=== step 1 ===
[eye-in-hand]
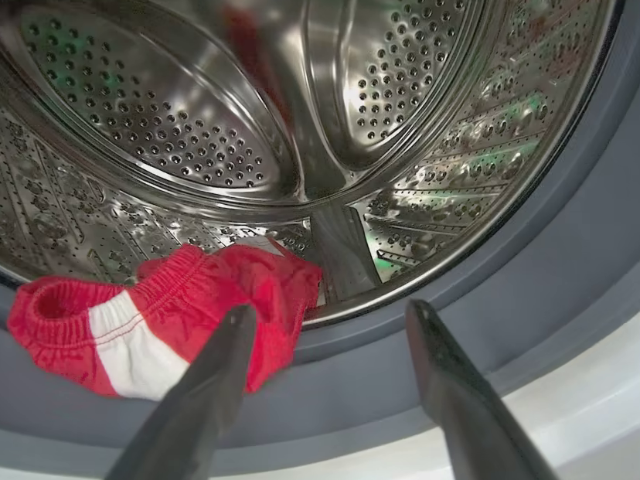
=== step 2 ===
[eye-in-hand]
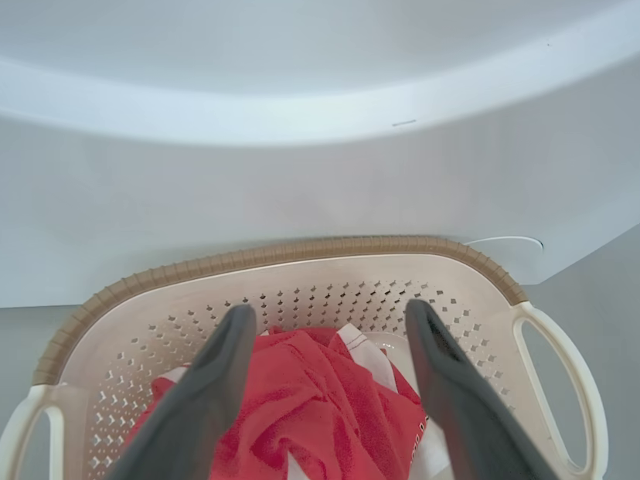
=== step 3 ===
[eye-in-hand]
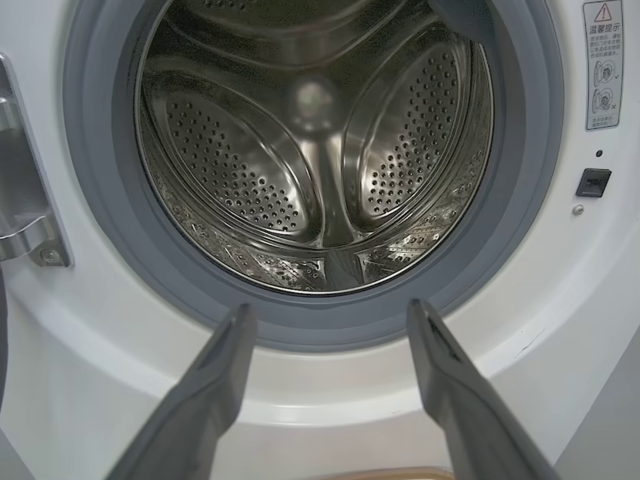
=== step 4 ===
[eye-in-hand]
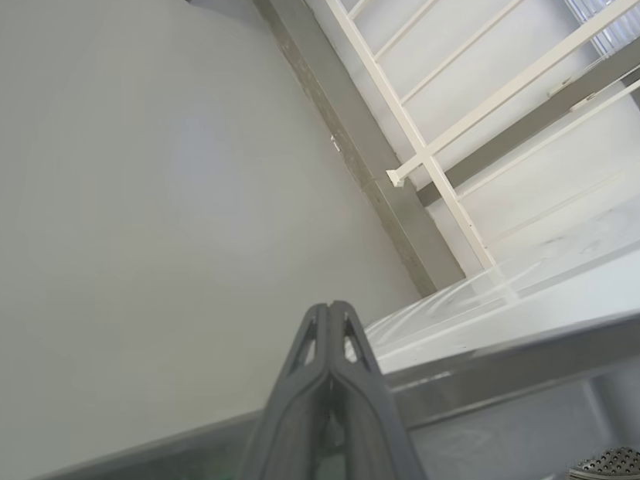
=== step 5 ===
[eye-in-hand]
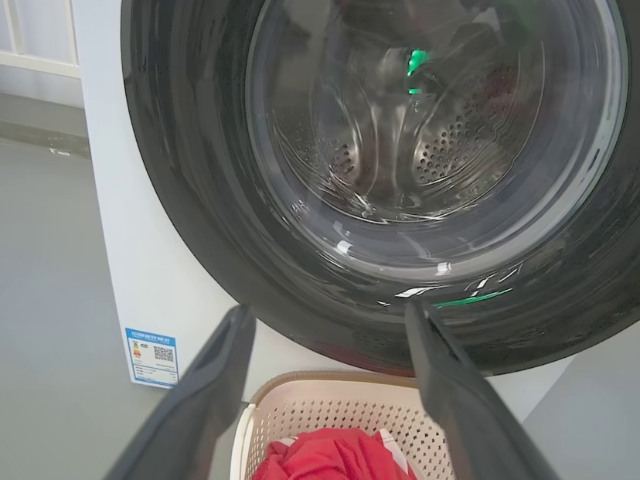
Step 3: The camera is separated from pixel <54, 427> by 327 millimetres.
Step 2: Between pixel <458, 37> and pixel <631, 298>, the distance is 407 millimetres.
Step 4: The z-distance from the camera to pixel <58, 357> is 537 millimetres.
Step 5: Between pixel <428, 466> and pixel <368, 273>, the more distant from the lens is pixel <428, 466>.
